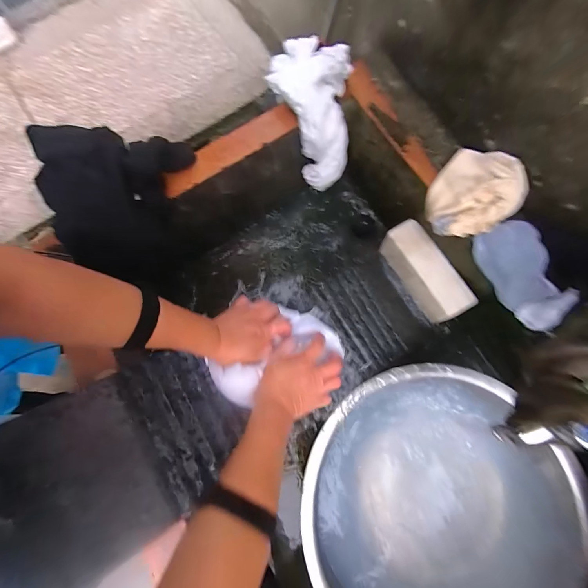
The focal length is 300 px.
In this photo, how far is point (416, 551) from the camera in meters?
0.505

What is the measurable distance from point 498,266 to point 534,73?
25.2 centimetres

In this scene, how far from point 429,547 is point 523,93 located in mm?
700

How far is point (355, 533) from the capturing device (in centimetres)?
50.1

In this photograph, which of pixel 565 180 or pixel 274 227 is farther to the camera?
pixel 274 227

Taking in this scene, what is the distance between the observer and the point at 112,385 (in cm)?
40.6

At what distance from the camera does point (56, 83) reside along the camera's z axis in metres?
1.293

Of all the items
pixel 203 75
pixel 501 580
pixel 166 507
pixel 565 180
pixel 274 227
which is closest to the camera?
pixel 166 507

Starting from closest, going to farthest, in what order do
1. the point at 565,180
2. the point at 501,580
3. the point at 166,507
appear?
the point at 166,507, the point at 565,180, the point at 501,580

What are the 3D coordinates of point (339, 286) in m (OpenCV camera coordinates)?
(0.092, -0.015, 0.612)

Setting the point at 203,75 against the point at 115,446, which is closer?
the point at 115,446

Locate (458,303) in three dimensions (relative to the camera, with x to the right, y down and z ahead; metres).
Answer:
(0.303, 0.017, 0.560)

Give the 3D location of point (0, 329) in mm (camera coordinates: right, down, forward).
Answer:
(-248, 30, 257)

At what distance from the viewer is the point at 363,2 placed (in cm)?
56.0

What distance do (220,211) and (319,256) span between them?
25.6 cm

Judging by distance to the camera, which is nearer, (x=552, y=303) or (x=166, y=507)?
(x=166, y=507)

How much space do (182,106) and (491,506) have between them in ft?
5.145

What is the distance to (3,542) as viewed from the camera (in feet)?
1.010

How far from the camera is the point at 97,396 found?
0.395 m

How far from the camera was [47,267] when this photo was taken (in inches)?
10.33

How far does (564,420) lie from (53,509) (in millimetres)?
520

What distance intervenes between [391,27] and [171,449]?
2.480 ft

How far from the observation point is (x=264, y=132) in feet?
1.748
